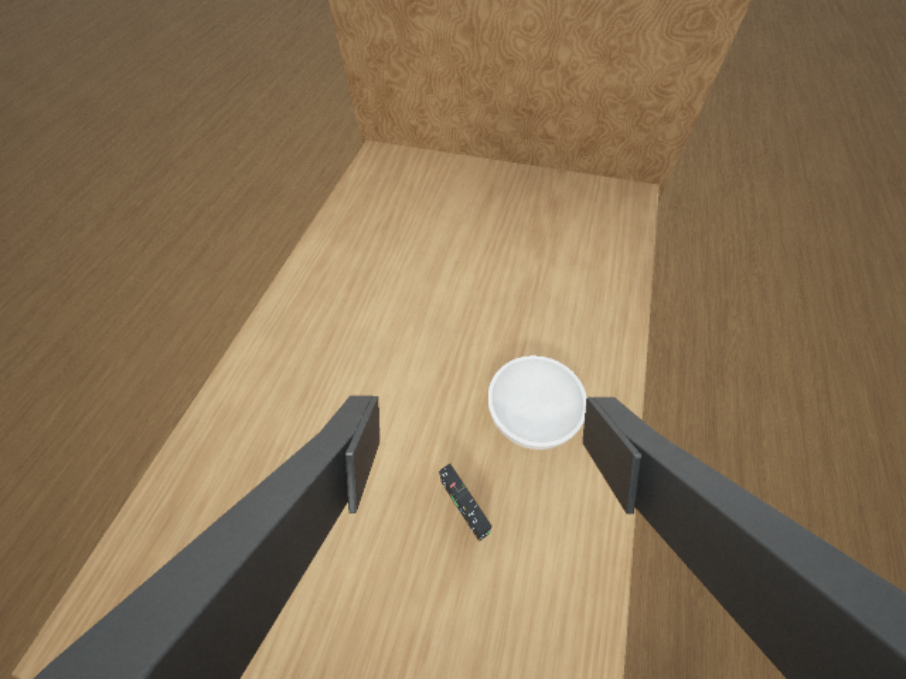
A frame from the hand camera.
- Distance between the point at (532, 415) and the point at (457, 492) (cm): 14.3 centimeters
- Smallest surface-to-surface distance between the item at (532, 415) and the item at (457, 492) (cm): 6.7 centimeters
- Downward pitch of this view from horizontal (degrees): 58 degrees
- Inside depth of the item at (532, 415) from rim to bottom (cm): 3.9 centimeters
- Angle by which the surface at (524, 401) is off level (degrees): 0 degrees
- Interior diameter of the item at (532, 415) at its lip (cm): 10.2 centimeters
